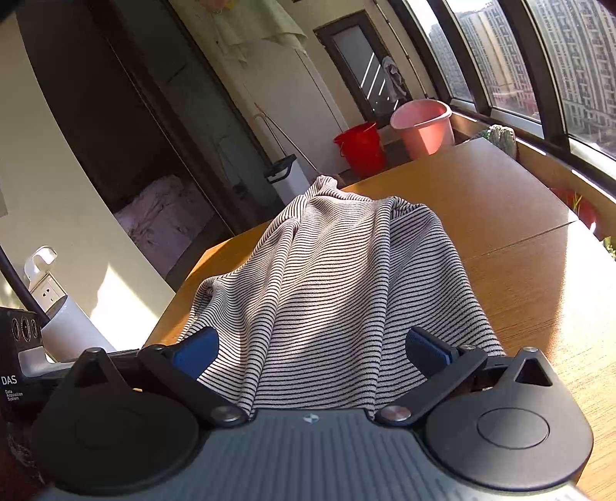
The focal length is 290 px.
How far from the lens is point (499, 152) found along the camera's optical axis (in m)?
0.31

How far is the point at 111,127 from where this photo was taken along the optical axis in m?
1.25

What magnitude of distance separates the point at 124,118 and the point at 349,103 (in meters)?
1.65

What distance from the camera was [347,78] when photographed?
1.91 metres

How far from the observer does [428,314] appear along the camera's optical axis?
179 mm

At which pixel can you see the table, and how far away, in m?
[520,278], 0.168 m

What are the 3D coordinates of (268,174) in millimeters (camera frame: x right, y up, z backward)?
(-312, 599, -1870)

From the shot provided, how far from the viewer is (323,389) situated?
166 mm

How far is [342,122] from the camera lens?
209.5 centimetres

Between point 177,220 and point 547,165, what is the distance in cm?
221.0

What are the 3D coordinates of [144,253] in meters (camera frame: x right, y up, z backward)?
(-1.047, 0.053, -1.552)

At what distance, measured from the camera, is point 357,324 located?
0.652 feet

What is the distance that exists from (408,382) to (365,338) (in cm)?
4.1

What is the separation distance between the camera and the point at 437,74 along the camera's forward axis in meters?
1.71

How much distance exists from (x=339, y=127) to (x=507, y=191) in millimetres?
2116

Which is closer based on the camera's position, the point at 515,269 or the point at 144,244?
the point at 515,269

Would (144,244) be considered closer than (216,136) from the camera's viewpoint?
Yes

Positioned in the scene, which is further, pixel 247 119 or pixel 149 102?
pixel 247 119
